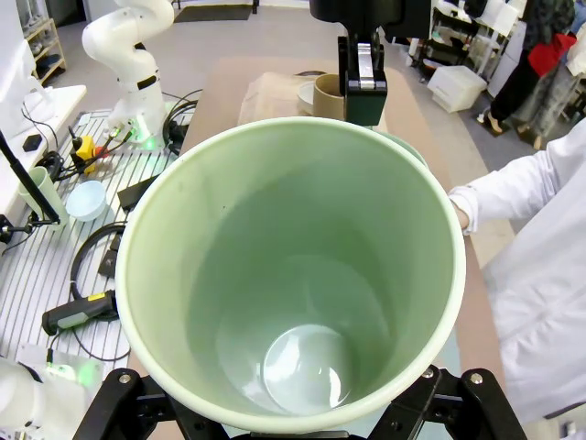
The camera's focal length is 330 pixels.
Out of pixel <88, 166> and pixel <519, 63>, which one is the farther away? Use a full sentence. Of pixel <88, 166> and pixel <519, 63>, the one farther from the camera is pixel <519, 63>.
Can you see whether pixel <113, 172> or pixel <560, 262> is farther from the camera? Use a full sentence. Of pixel <113, 172> and pixel <560, 262>, the more distant from the viewpoint is pixel <113, 172>.
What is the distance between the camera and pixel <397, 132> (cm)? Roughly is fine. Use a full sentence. Pixel <397, 132> has a depth from the camera of 76 cm.
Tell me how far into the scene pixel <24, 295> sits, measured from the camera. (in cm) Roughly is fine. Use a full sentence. Relative to the camera, pixel <24, 295> sits at a depth of 59 cm.
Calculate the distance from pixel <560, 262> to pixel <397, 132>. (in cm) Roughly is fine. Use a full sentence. Measured in 3D, the distance from pixel <560, 262> to pixel <397, 132> is 50 cm.
